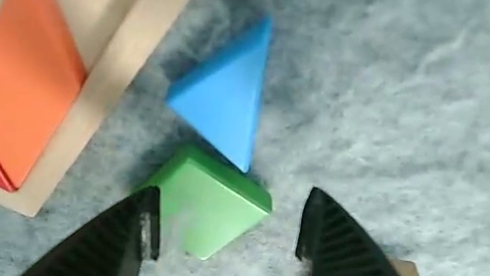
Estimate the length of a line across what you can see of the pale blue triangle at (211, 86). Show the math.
True size: about 2.2 cm
Edges: (177, 81), (260, 95)
Size in the image = sqrt((260 - 177)^2 + (95 - 81)^2) = 84 px
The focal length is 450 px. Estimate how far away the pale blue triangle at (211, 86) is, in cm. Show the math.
Distance = focal length * true size / size in the image = 450 * 2.2 / 84 = 11.8 cm
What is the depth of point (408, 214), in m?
0.15
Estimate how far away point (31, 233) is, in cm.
17.5
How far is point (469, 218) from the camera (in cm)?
15.1
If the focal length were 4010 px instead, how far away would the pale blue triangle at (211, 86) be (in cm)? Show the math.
Distance = focal length * true size / size in the image = 4010 * 2.2 / 84 = 105.0 cm
